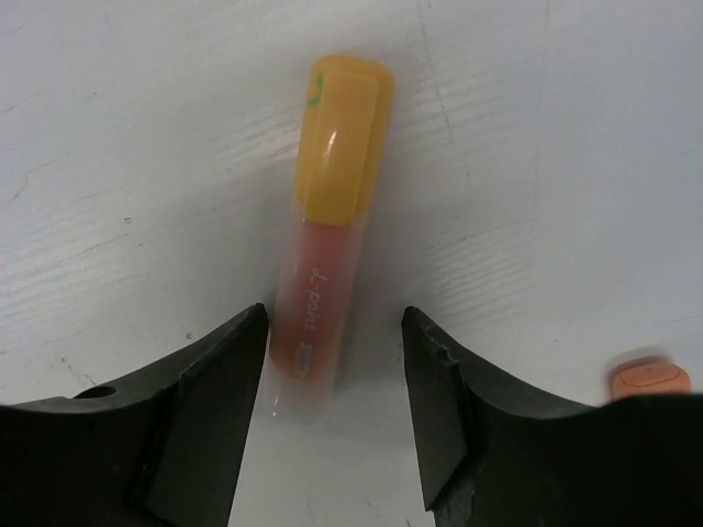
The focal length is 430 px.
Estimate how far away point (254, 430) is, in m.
0.166
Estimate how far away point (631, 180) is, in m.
0.135
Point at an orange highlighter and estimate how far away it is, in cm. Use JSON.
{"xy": [349, 90], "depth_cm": 11.4}
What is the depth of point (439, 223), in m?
0.140
